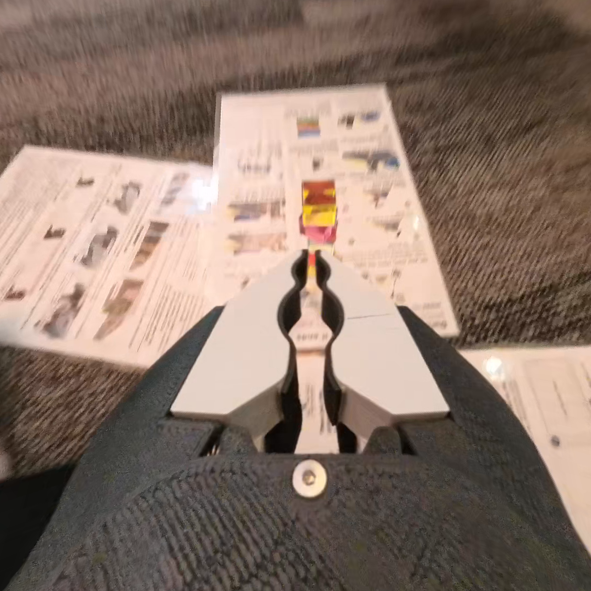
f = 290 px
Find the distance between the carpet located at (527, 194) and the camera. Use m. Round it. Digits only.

0.38

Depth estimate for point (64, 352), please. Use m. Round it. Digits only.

0.34

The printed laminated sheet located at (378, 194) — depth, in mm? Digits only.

397

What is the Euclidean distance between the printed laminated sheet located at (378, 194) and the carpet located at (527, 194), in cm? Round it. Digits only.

21

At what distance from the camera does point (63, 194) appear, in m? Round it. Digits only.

0.42

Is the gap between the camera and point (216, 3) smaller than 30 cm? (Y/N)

N

